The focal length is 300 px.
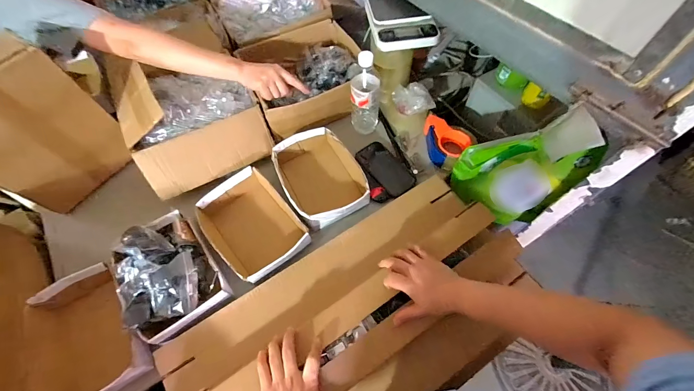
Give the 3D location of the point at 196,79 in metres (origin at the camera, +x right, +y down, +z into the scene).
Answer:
(-0.411, -0.316, 0.809)

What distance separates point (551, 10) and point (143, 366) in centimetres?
93.2

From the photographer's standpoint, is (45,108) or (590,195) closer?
(590,195)

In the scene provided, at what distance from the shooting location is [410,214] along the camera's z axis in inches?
25.97

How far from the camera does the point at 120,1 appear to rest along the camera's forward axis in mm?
1035

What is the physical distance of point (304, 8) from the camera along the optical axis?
0.97 m

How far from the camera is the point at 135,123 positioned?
0.67 meters

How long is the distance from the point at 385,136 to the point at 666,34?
528 millimetres

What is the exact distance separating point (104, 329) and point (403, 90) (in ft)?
3.16

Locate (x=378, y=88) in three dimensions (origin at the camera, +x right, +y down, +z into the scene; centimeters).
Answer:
(7.4, -25.5, 70.3)

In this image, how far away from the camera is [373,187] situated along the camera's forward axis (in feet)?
2.44

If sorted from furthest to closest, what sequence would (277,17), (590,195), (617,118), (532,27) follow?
1. (277,17)
2. (590,195)
3. (532,27)
4. (617,118)

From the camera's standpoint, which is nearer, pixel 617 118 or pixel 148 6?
pixel 617 118

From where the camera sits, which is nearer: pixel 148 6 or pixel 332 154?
pixel 332 154

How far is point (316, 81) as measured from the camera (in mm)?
778

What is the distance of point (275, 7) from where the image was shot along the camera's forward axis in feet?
3.22

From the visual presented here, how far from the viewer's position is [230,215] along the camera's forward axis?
2.305 feet

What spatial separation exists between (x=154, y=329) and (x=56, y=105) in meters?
0.52

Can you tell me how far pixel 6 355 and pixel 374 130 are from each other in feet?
2.91

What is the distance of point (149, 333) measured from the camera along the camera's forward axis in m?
0.54

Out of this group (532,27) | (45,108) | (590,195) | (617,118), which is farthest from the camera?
(45,108)

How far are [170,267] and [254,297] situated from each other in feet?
0.57

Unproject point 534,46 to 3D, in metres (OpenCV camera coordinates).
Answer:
(0.331, -0.263, 0.523)
